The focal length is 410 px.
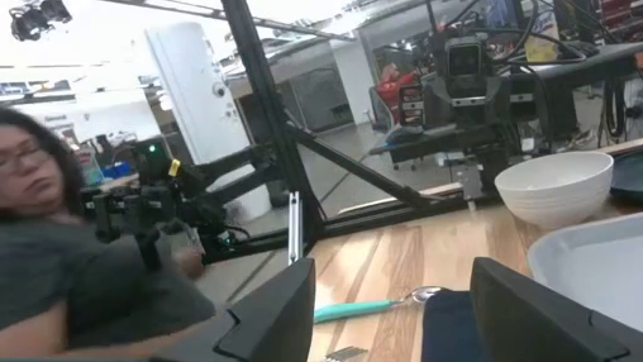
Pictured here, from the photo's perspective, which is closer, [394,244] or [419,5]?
[394,244]

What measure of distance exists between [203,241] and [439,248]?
54.8 centimetres

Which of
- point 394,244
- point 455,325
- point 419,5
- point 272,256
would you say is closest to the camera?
point 455,325

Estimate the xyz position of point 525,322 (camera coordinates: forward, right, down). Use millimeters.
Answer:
(75, 39, 27)

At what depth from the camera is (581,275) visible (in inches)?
16.35

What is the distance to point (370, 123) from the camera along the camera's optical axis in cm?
445.1

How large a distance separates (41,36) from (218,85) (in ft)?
5.126

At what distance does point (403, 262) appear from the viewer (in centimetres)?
59.7

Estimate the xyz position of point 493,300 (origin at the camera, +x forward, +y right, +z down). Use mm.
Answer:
(89, 39, 27)

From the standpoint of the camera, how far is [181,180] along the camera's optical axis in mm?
859

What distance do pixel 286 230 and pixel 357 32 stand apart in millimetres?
3882

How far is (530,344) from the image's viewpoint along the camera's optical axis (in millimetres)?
73

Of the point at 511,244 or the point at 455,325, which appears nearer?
the point at 455,325

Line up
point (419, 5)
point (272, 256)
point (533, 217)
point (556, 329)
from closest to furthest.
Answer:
point (556, 329), point (533, 217), point (272, 256), point (419, 5)

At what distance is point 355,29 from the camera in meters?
4.381

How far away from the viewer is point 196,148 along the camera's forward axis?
378.8cm

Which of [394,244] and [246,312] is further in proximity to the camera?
[394,244]

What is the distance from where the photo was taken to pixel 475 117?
0.560 metres

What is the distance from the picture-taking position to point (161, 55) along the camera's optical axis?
3.731m

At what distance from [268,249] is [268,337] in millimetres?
826

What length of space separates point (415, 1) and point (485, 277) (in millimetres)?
4660

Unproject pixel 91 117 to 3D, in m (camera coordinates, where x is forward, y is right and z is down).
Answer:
(4.082, -2.144, -0.592)

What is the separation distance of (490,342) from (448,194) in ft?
2.423
